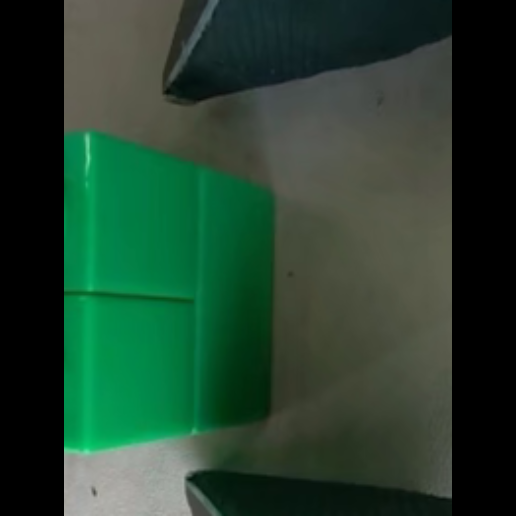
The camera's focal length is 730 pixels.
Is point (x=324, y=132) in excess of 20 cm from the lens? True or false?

false

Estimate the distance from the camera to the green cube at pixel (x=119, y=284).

7.5 cm

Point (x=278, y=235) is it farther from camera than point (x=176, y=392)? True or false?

true

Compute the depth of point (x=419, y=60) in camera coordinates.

9.5 cm

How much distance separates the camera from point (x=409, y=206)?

9.4 cm

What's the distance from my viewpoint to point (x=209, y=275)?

8.7 cm

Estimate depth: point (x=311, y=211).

10.0 cm

